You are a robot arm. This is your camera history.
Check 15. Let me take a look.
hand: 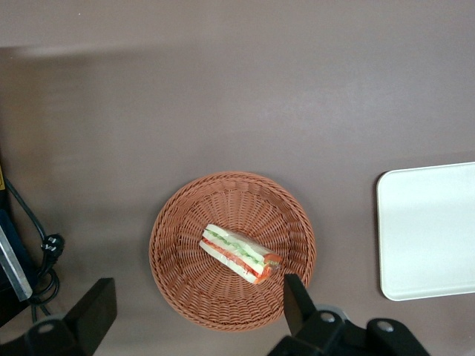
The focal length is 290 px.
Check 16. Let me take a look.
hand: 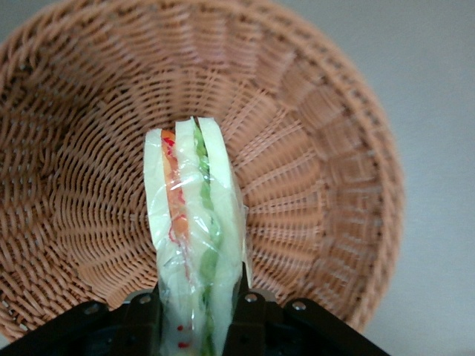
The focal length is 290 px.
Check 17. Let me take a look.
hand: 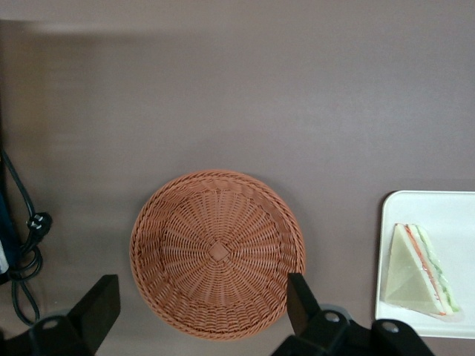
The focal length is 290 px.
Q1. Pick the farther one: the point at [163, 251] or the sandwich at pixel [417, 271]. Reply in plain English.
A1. The point at [163, 251] is farther.

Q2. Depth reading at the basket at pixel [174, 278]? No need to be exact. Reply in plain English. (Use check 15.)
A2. Depth: 533 mm.

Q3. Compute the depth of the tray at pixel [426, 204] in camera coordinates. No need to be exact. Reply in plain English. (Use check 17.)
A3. 497 mm.

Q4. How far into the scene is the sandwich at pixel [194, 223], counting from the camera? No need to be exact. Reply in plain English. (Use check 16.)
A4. 137 mm.

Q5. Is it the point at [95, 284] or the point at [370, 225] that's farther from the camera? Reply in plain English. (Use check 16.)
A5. That's the point at [95, 284].

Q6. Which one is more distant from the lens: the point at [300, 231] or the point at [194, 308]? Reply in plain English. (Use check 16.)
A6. the point at [300, 231]

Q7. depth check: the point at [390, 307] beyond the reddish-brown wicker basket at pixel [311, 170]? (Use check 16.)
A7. yes

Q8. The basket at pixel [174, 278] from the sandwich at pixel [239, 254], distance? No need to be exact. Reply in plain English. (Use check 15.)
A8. Looks like 154 mm.

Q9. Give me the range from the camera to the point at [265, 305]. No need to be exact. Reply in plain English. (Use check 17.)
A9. 498 mm.

